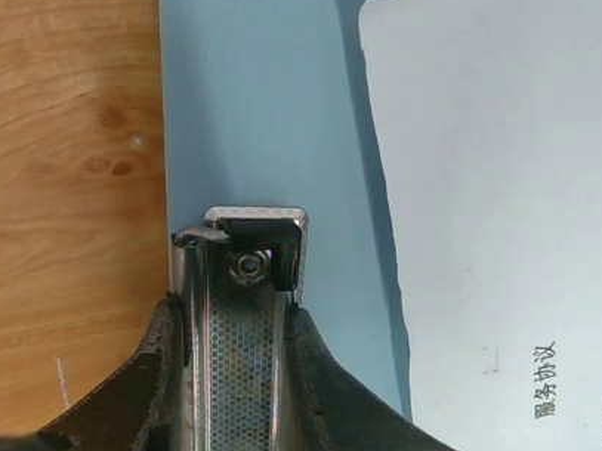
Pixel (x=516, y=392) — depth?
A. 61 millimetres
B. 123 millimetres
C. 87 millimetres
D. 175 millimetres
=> D.
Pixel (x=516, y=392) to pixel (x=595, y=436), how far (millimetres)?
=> 30 millimetres
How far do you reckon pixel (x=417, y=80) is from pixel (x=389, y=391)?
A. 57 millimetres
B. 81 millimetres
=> B.
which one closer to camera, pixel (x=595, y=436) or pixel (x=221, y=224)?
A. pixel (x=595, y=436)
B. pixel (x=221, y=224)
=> B.
